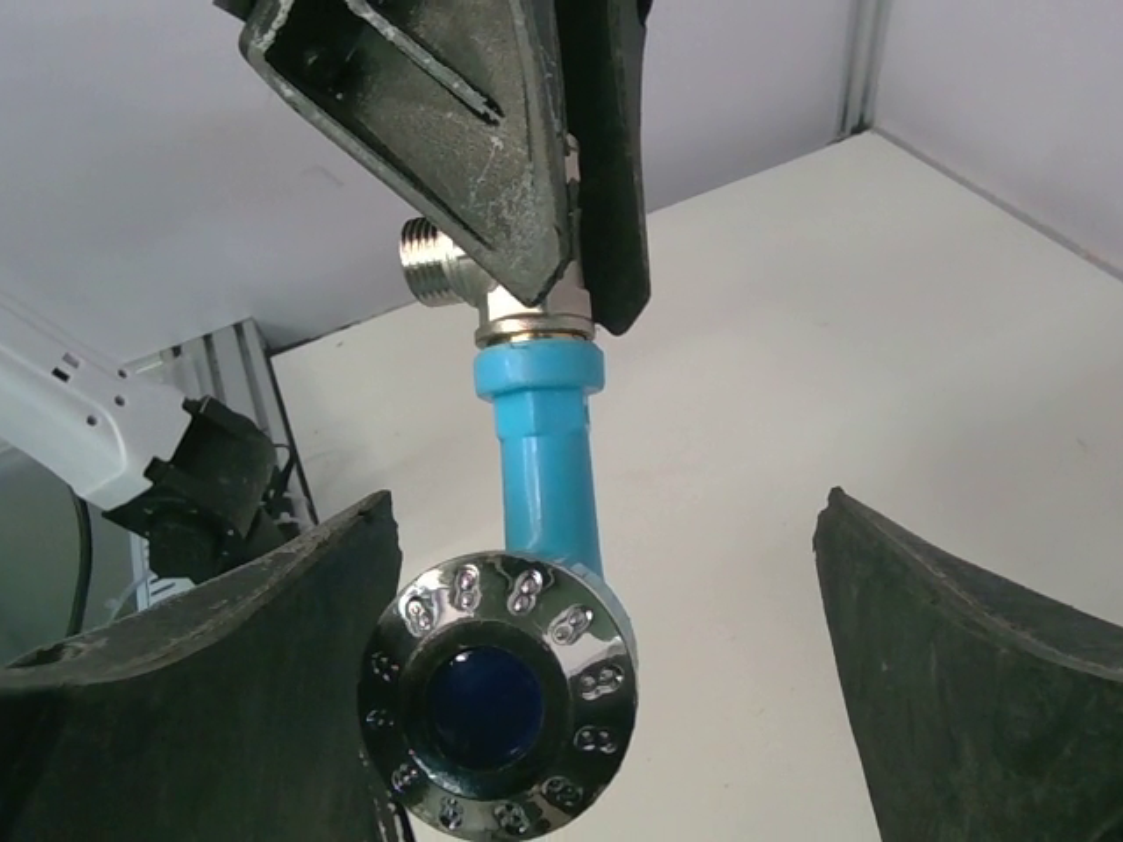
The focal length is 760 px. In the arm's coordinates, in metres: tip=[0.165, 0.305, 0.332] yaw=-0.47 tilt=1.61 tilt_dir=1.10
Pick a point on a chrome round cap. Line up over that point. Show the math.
Chrome round cap: pixel (495, 697)
Spot straight below the gripper: (608, 506)
Offset right in the picture ≈ -0.012 m
Offset up in the picture ≈ -0.047 m
Picture right, in the arm's axes = (cos(yaw), sin(yaw)) = (cos(-0.47), sin(-0.47)) = (0.892, -0.453)
Picture up, in the arm's axes = (-sin(yaw), cos(yaw)) = (0.453, 0.892)
Move = offset right × picture right + offset up × picture up = -0.012 × (0.892, -0.453) + (-0.047) × (0.453, 0.892) = (-0.032, -0.036) m
Goal = tip + move = (0.165, 0.305) + (-0.032, -0.036) = (0.133, 0.269) m
Distance to move = √((-0.032)² + (-0.036)²) = 0.048 m
Lined up to begin with (within 0.02 m)? 0.048 ≥ 0.02, so no
